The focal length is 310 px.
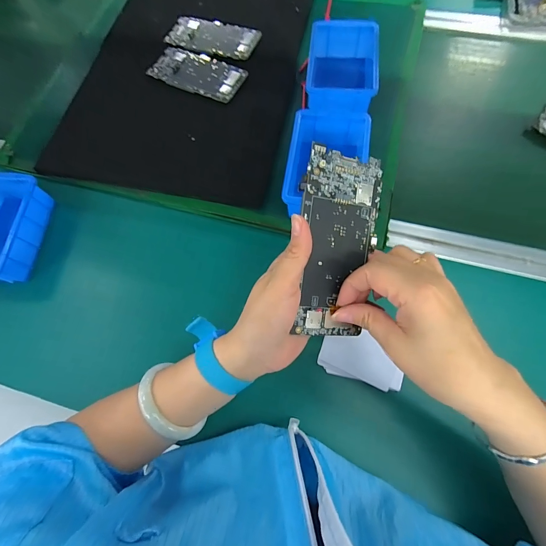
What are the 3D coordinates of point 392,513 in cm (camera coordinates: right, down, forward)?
(9.9, 19.8, 25.4)

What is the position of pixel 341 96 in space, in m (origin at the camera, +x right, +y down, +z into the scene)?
(0.096, -0.249, 0.431)

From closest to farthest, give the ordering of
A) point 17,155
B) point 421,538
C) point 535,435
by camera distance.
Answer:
point 535,435, point 421,538, point 17,155

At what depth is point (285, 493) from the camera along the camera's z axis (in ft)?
0.762

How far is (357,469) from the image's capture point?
0.301 metres

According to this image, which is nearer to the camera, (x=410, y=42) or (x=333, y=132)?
(x=333, y=132)

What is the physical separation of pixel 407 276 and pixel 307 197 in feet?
0.322

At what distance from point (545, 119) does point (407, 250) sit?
16.94 inches

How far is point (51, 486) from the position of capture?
237mm

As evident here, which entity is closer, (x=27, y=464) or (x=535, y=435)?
(x=535, y=435)

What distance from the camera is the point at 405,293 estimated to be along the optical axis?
210 millimetres

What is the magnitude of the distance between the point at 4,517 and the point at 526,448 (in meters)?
0.354

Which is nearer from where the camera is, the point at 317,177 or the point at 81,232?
the point at 317,177

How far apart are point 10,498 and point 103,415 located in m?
0.074

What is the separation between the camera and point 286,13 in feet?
1.780

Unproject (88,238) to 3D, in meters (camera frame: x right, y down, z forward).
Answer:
(-0.284, -0.054, 0.474)

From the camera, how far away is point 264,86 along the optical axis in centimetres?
49.5

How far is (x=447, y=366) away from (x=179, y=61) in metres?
0.581

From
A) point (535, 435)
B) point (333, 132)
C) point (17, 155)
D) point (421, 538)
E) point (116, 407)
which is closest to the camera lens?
point (535, 435)

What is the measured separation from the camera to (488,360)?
0.206 meters

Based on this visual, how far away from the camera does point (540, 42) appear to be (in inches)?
20.60

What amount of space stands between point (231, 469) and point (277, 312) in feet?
0.550

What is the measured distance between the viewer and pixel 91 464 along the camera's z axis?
249 mm
